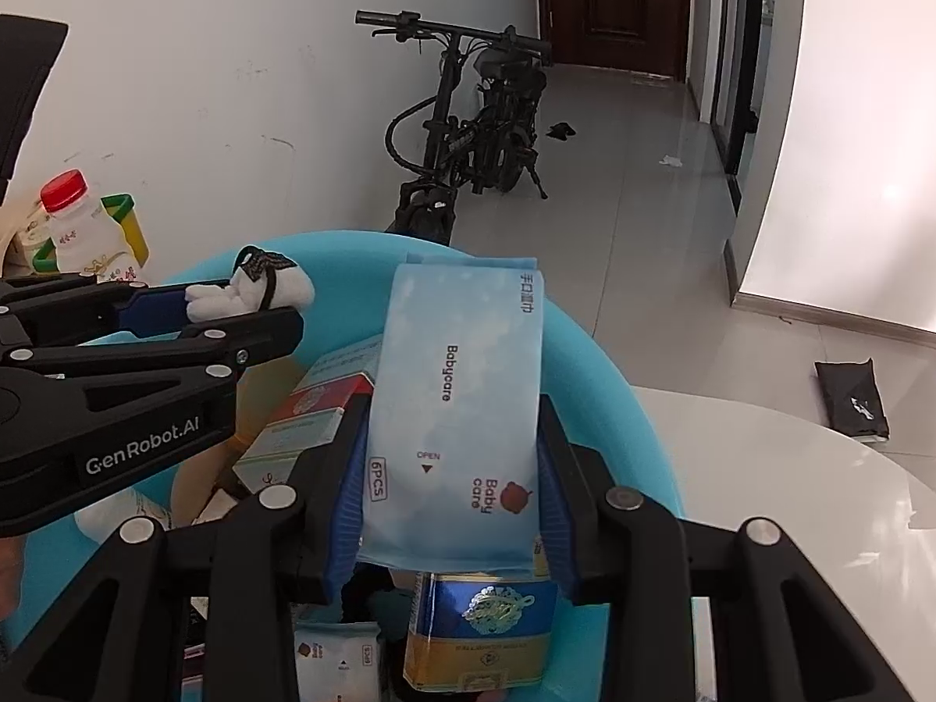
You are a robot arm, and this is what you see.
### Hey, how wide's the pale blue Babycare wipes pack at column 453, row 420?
Something like 3.7 centimeters.

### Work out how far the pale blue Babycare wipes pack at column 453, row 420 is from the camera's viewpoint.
Maybe 10.3 centimeters.

